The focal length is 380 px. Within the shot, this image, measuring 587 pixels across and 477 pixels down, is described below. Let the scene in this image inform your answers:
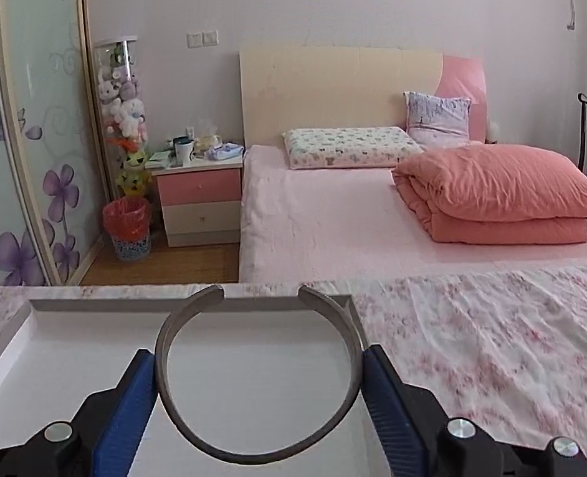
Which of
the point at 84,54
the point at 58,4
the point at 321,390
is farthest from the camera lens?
the point at 84,54

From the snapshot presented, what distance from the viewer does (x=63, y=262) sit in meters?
1.603

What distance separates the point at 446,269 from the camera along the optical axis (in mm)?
1015

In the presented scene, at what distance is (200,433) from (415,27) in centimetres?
233.6

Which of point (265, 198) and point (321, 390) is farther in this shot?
point (265, 198)

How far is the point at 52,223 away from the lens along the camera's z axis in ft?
4.958

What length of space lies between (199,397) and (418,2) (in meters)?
2.362

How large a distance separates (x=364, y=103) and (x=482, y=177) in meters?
1.151

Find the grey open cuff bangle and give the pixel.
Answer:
(258, 382)

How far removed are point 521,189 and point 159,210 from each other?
1.780m

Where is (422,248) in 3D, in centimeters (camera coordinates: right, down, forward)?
(38.8, 2.8, 111.0)

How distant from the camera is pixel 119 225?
181.9cm

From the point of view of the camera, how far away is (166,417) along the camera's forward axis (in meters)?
0.248

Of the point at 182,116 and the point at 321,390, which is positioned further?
the point at 182,116

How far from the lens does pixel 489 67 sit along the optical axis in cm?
206.5

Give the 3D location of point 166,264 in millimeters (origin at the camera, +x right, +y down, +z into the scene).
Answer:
(-643, 132, 1873)

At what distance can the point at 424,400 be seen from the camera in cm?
8.4

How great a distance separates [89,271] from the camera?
5.947 feet
